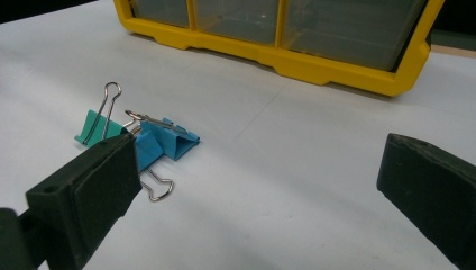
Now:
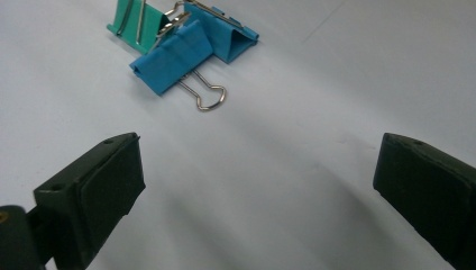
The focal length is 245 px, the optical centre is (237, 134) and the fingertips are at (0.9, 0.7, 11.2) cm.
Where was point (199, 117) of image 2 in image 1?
[150, 206]
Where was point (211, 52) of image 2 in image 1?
[162, 152]
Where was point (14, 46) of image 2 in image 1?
out of view
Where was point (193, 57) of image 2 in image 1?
[147, 158]
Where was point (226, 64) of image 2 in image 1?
[174, 161]
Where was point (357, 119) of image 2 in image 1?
[278, 196]
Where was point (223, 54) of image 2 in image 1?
[171, 153]
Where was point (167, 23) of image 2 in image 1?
[126, 132]
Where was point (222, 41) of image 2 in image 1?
[170, 143]
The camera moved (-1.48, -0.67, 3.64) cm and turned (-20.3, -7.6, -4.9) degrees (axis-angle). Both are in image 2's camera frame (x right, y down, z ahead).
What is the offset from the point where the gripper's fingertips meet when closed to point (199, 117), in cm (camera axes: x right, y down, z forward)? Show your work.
Match in image 1: (150, 206)
Lens distortion: small
Without the rotation = (150, 206) rotated by (20.3, 7.6, 4.9) degrees = (186, 110)
Disparity in x = 186 - 199 = -13 px
Pixels from centre = 186 - 237 = -51 px
Depth = (focal length * move right - pixels from centre * move ahead) / disparity = (245 * (-1.48) - (-51) * 3.64) / (-13) = (-362.6 - (-185.64)) / (-13) = -176.96 / (-13) = 13.6 cm
Right of the camera = (x - centre x) * depth / focal length = (199 - 237) * 13.6 / 245 = -2.1 cm
Down from the camera = (y - centre y) * depth / focal length = (117 - 134) * 13.6 / 245 = -0.9 cm
From the fingertips = (right, down, depth) - fingertips = (-2.1, -0.9, 13.6) - (0.9, 0.7, 11.2) = (-3.0, -1.6, 2.4) cm
If I closed now, would that point be between the fingertips? no
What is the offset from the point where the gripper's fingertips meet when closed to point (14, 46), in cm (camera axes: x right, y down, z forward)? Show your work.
Match in image 1: out of view, so can't triangulate
Estimated depth: about 16.1 cm
Right of the camera = (x - centre x) * depth / focal length = (14 - 237) * 16.1 / 245 = -14.7 cm
Down from the camera = (y - centre y) * depth / focal length = (46 - 134) * 16.1 / 245 = -5.8 cm
From the fingertips = (right, down, depth) - fingertips = (-14.7, -5.8, 16.1) - (0.9, 0.7, 11.2) = (-15.6, -6.5, 4.9) cm
If I closed now, would that point be between the fingertips? no
